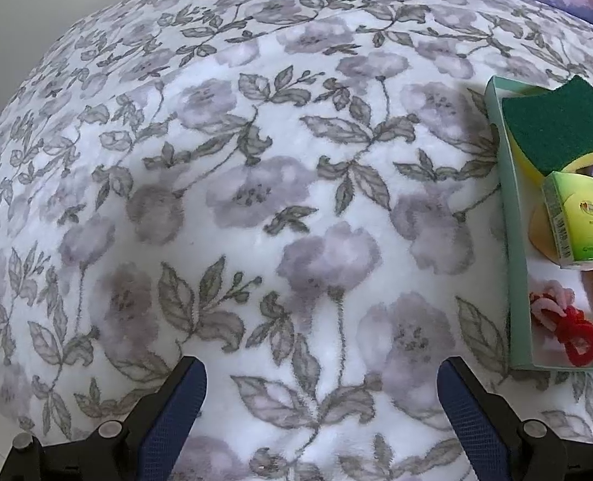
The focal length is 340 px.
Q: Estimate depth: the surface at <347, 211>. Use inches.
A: About 8.8 in.
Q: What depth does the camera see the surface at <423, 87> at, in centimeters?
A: It's 26.4 cm away.
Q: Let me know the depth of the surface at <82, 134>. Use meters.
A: Looks like 0.308 m.
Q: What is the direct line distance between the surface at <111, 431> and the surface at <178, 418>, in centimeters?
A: The distance is about 2.4 cm.
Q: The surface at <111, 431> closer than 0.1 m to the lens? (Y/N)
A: Y
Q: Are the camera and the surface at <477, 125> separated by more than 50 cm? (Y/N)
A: N
